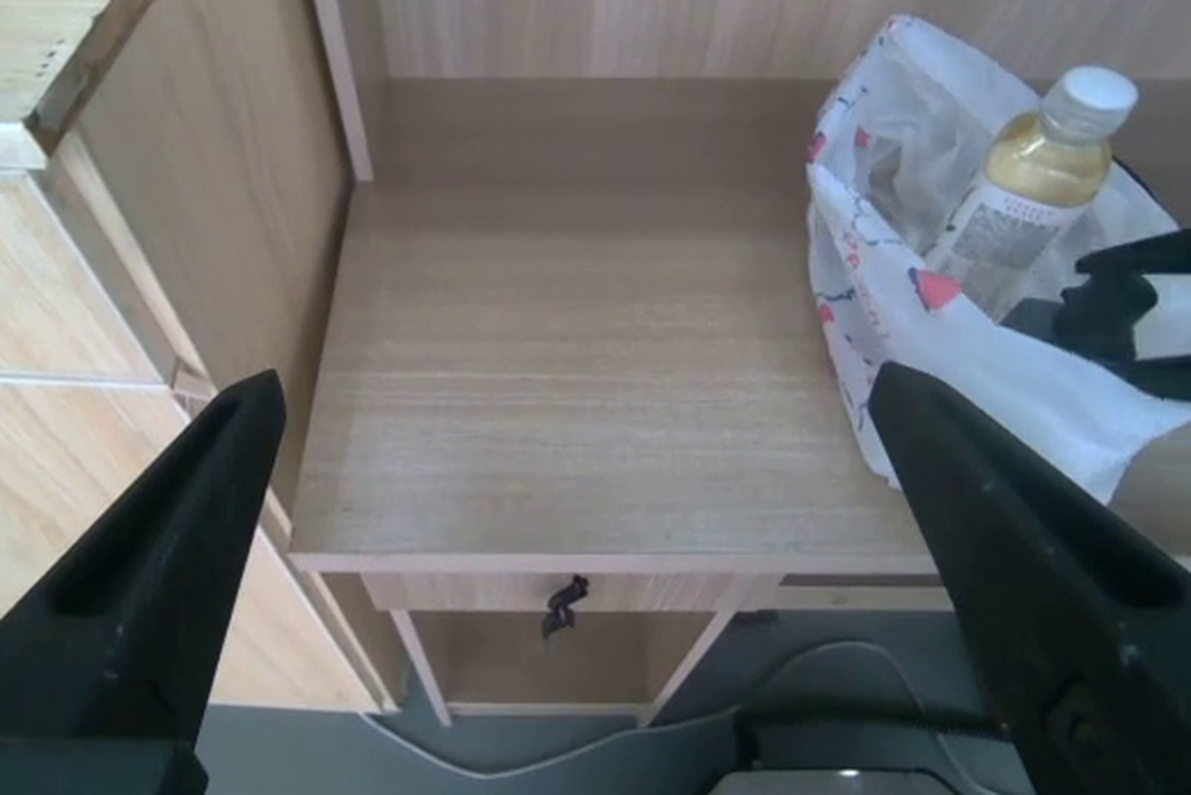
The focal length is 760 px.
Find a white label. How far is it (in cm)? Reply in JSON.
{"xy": [999, 230], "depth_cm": 45.5}
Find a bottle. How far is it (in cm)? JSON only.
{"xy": [1050, 159], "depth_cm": 42.0}
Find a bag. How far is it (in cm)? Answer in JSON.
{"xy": [924, 101], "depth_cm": 54.9}
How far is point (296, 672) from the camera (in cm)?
84.1
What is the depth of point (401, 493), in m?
0.463
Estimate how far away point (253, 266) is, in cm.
44.8
